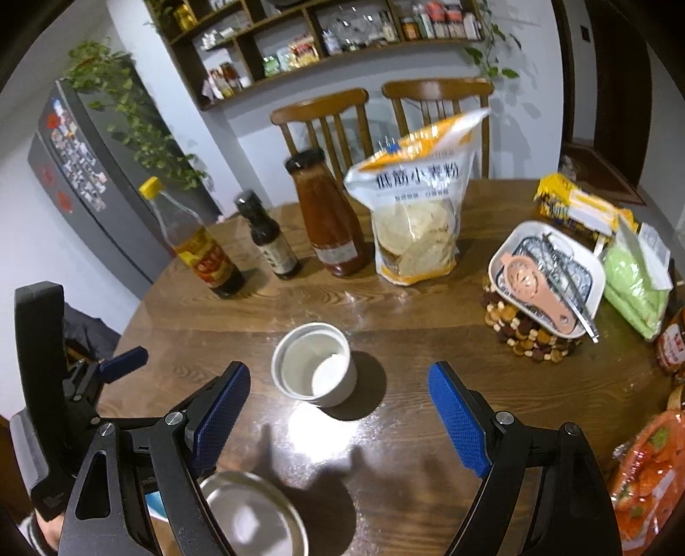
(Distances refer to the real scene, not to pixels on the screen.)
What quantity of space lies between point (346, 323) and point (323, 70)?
114.6cm

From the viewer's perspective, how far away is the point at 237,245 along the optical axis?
0.535m

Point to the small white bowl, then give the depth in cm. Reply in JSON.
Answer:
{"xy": [314, 363], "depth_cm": 29.6}

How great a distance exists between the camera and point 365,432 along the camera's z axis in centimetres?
24.6

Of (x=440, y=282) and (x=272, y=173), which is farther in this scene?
(x=272, y=173)

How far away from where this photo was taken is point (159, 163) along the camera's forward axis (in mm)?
935

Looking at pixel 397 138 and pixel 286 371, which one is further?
pixel 397 138

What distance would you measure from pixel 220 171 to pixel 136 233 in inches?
21.46

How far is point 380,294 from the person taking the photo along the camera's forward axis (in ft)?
1.146

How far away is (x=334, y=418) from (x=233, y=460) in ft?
0.466

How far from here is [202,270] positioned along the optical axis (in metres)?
0.376

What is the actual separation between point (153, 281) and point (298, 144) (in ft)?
3.834

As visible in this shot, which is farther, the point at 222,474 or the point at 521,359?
the point at 521,359

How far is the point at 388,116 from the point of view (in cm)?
100.7

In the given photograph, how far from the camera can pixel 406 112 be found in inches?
37.17

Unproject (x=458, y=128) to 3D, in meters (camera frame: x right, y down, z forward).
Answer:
(0.114, -0.158, 0.199)

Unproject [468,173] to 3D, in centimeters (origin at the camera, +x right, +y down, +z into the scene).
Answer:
(14.0, -13.1, 24.3)

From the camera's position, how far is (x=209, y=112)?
3.126 ft
